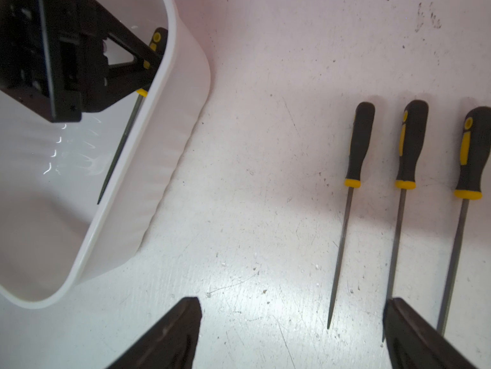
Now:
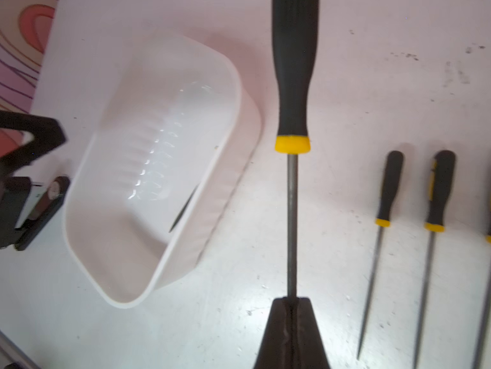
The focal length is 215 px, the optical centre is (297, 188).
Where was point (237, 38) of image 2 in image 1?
out of view
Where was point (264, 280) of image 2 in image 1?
[223, 257]
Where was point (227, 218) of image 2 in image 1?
[175, 190]
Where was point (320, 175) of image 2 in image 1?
[283, 134]
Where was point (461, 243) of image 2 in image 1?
[430, 200]
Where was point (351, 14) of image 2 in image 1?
out of view
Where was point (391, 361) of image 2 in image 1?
[362, 326]
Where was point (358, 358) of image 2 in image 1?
[328, 327]
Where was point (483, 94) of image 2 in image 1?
[454, 40]
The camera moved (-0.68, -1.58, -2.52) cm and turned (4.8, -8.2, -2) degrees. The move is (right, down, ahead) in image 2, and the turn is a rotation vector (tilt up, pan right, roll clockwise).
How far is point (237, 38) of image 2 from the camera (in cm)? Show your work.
Same point in image 1: out of view, so can't triangulate
Depth ≈ 27.5 cm
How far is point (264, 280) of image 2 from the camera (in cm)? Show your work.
Same point in image 1: (223, 257)
Lens distortion: small, but non-square pixels can throw off triangulation
Depth ≈ 22.9 cm
